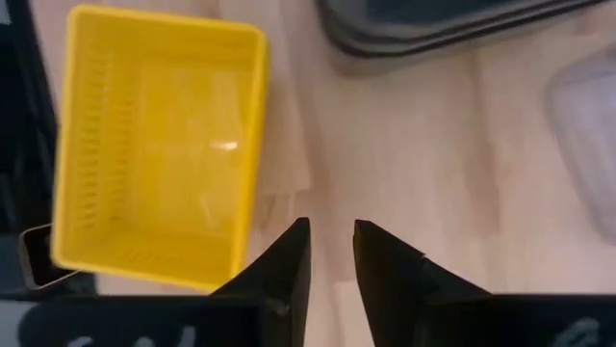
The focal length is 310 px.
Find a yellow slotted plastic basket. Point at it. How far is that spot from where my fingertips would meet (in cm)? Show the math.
Where the fingertips would meet: pixel (336, 228), depth ≈ 10.9 cm
Yellow slotted plastic basket: pixel (158, 153), depth ≈ 24.5 cm
Forward = object depth − fingertip depth = 24.5 − 10.9 = 13.6 cm
Right of the fingertips ≈ -12.7 cm
Down from the fingertips ≈ -3.5 cm
Total distance = √(forward² + right² + down²) = √(13.6² + (-12.7)² + (-3.5)²) = 18.9 cm
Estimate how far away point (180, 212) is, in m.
0.249
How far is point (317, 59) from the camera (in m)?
0.236
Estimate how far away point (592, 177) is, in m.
0.235
